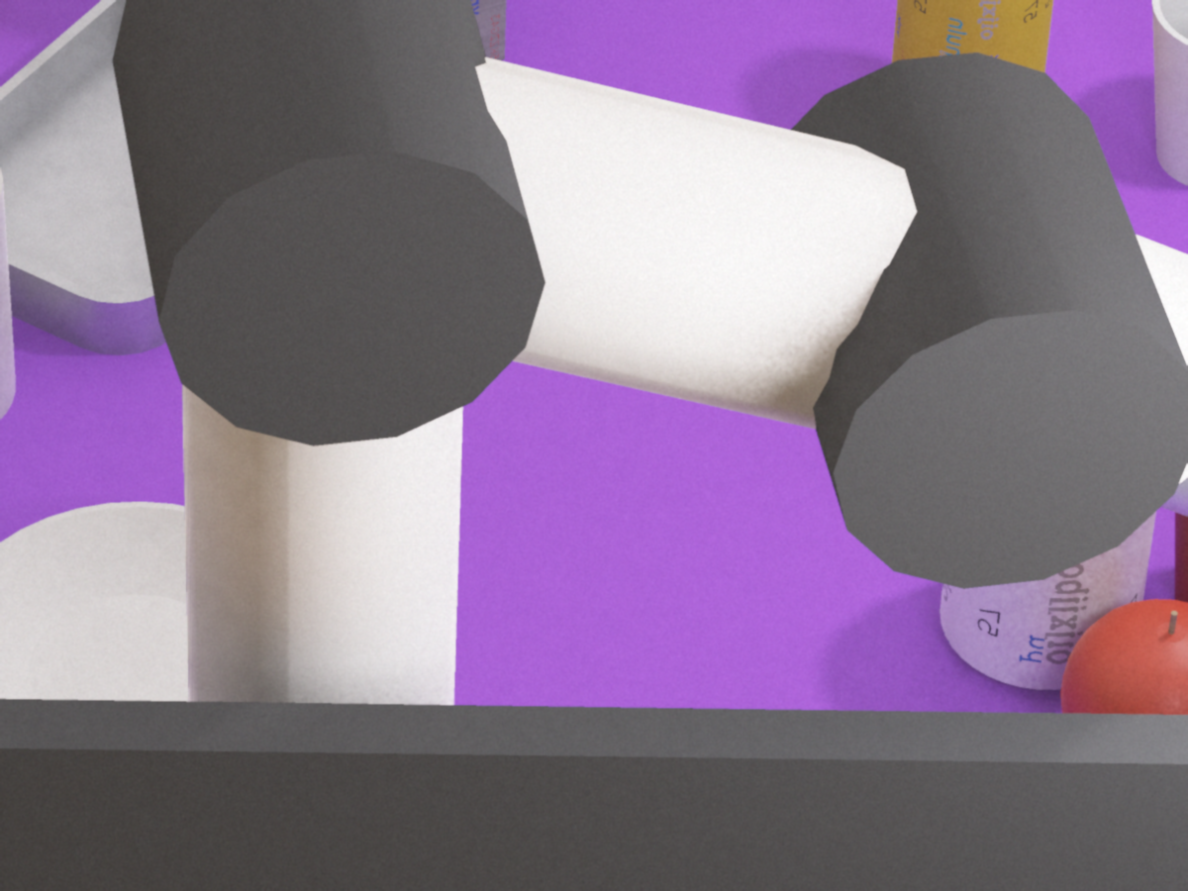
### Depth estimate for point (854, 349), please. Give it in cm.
About 143 cm.

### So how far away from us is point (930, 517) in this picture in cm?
About 145 cm.

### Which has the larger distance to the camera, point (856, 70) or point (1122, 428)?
Point (856, 70).

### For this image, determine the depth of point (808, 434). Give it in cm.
About 208 cm.

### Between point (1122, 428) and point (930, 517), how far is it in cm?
About 6 cm.

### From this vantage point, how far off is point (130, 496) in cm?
About 204 cm.

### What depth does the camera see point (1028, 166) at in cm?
About 145 cm.

